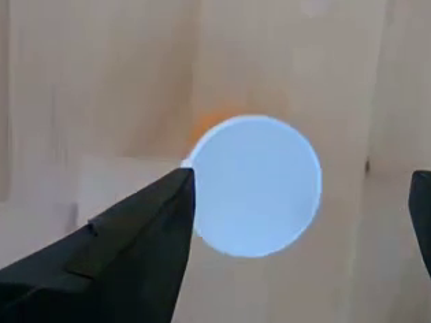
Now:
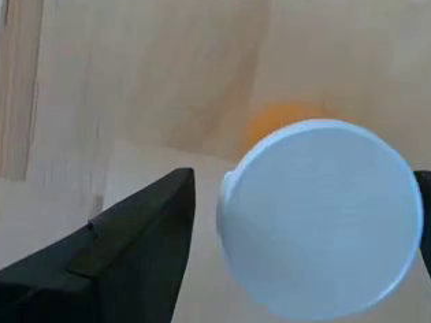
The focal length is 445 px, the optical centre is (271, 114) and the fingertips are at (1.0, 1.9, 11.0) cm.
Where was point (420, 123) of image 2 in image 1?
[322, 110]
